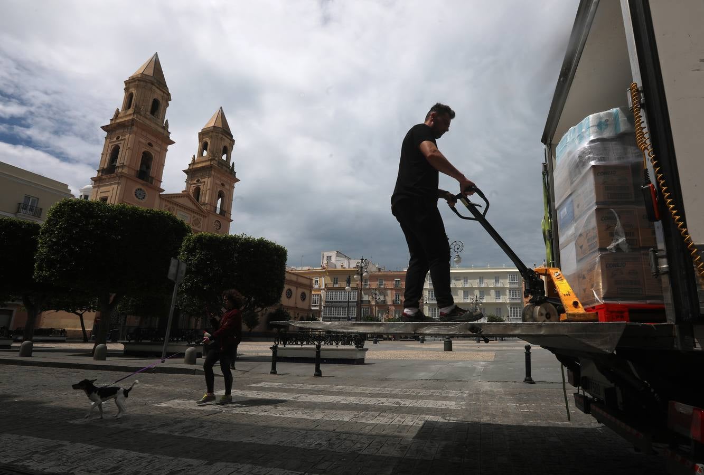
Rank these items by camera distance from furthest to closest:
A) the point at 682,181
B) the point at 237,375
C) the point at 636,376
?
the point at 237,375, the point at 636,376, the point at 682,181

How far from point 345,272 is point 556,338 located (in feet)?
254

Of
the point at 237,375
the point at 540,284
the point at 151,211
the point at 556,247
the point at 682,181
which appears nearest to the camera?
the point at 682,181

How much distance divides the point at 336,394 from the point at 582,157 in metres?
6.10

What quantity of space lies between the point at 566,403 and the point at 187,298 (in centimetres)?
2284

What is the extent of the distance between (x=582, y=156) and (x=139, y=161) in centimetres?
4477

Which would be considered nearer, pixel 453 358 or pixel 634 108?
pixel 634 108

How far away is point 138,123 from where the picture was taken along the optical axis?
4034 cm

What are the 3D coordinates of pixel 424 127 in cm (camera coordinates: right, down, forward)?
(65, -98, 353)

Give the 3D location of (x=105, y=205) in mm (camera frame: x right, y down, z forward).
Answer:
(-12090, -1570, 19531)

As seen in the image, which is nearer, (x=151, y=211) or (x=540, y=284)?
(x=540, y=284)

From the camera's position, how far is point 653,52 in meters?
2.30

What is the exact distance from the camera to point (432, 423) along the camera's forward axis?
5.05 metres

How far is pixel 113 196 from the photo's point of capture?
3850cm

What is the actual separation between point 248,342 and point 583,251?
1487 inches

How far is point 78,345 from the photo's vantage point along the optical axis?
25.4 metres

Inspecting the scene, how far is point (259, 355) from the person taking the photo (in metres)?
17.9

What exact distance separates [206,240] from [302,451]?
18.0 metres

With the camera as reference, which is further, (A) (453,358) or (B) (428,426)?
(A) (453,358)

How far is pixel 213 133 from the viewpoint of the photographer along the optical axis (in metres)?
55.1

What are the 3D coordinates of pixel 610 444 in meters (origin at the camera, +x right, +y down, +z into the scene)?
(2.66, 2.13, 4.09)

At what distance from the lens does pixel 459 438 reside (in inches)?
168

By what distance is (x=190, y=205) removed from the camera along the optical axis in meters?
46.9
